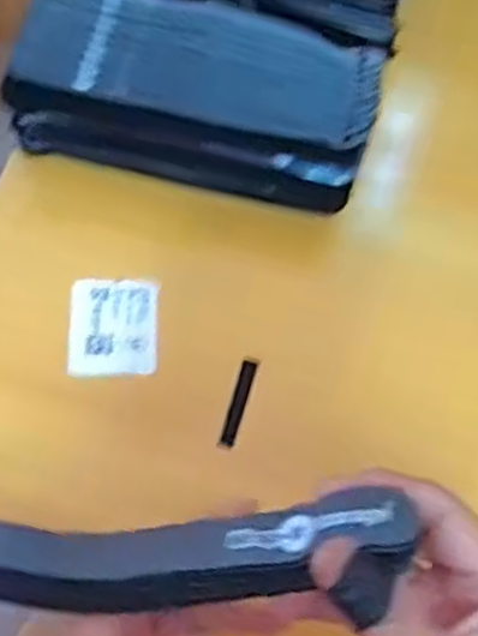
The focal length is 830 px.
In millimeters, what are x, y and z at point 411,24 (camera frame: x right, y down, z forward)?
(140, -239, 714)

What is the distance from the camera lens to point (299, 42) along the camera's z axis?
49.4 cm

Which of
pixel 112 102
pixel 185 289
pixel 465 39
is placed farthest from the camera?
pixel 465 39

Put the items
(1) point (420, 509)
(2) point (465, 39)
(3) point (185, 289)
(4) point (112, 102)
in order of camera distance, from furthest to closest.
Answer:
(2) point (465, 39) > (3) point (185, 289) > (4) point (112, 102) > (1) point (420, 509)

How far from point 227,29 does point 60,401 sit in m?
0.240

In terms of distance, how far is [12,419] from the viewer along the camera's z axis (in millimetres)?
485

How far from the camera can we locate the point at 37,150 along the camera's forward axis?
1.667 ft

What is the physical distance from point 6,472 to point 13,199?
164mm

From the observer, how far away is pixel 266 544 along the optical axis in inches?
10.69

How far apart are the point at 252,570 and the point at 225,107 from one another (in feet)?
0.931

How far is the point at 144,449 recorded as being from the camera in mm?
525

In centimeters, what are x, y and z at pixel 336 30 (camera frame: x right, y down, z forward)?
(6.0, -17.9, 54.2)

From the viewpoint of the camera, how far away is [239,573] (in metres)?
0.272

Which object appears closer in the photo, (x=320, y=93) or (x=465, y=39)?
(x=320, y=93)

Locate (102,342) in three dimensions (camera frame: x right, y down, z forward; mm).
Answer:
(-79, 14, 473)

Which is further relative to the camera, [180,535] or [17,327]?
[17,327]

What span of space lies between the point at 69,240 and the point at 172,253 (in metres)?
0.068

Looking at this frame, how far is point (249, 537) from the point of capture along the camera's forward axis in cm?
27.4

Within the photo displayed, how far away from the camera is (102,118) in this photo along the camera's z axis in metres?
0.485

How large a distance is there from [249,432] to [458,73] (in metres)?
0.364

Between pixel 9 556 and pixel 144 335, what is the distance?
8.20 inches

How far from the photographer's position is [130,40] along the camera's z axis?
1.575 ft

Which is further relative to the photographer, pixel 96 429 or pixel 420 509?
pixel 96 429
